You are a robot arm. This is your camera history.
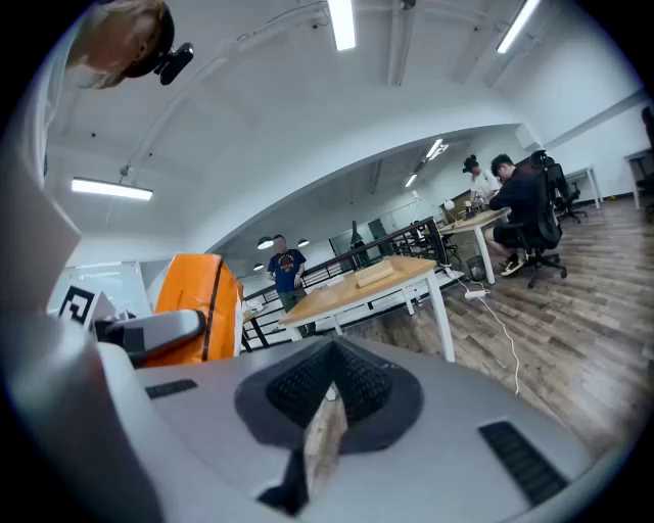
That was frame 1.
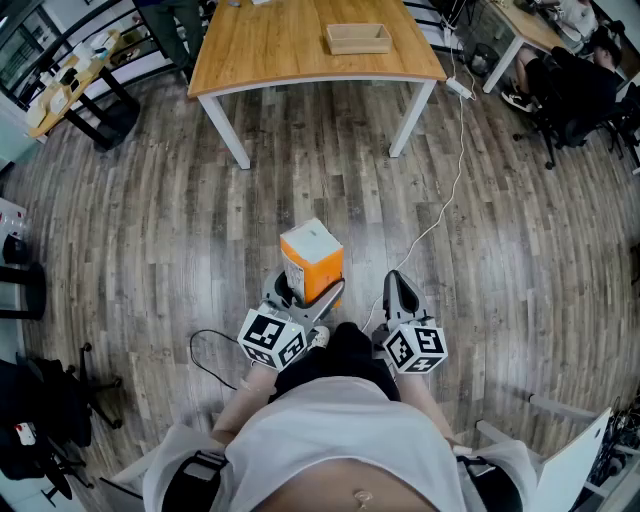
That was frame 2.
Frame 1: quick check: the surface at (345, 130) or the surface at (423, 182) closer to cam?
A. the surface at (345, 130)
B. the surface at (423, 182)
A.
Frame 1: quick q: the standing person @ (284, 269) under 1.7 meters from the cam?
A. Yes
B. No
B.
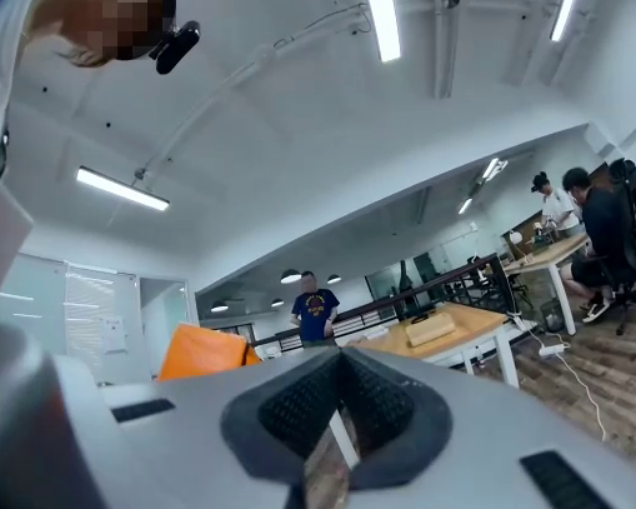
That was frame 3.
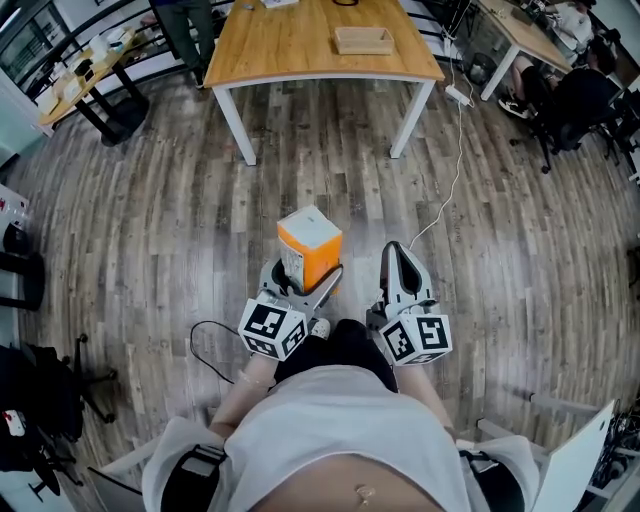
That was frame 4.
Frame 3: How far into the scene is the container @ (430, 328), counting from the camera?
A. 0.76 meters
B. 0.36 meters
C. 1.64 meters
A.
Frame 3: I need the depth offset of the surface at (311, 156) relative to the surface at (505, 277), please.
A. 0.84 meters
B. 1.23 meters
B.
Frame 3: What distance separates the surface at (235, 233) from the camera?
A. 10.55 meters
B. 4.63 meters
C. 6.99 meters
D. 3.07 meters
D.
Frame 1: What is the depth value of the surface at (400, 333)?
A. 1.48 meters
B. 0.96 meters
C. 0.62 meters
A.
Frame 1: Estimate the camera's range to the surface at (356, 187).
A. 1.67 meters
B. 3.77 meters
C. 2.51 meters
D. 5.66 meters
D.
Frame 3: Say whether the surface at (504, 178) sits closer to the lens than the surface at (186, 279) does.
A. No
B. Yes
A.
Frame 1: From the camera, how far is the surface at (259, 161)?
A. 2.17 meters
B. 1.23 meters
A.
